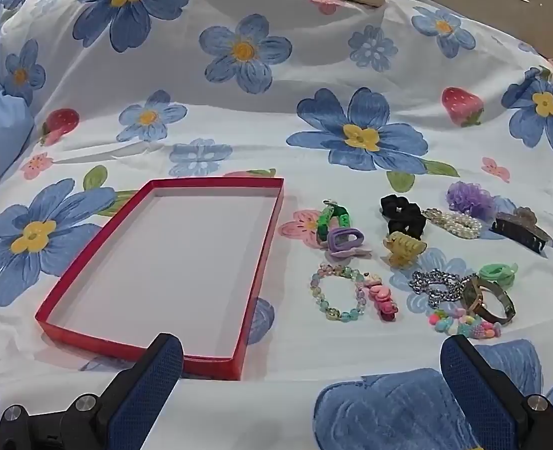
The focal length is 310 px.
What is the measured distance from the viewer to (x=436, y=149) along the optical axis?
57.9 cm

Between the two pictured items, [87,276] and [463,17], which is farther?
[463,17]

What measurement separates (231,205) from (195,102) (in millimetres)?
295

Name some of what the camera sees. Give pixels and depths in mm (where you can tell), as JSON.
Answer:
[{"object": "flowered bedsheet", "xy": [275, 129], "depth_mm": 580}, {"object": "pastel bead bracelet", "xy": [335, 292]}, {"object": "shallow red box lid", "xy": [167, 269], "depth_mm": 319}, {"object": "purple hair clip", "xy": [345, 241], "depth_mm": 339}, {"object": "silver chain", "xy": [436, 287]}, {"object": "pink clip", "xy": [378, 300], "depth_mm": 265}]

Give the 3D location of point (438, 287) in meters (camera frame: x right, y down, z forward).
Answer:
(0.169, 0.064, 0.288)

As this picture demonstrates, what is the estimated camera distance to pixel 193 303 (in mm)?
278

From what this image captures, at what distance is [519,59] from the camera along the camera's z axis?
555 millimetres

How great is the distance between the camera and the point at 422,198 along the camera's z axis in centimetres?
43.6

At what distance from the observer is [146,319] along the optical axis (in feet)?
0.86

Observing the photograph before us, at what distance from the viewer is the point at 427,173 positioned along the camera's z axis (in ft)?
1.68

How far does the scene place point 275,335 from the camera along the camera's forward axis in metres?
0.24

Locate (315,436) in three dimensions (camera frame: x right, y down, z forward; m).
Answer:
(0.020, 0.126, 0.153)

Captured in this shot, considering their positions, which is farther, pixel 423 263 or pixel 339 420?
pixel 423 263

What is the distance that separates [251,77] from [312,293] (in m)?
0.46

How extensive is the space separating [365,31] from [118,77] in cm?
53.0

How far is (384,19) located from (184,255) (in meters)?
0.63

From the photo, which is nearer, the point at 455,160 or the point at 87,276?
the point at 87,276

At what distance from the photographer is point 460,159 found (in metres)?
0.56
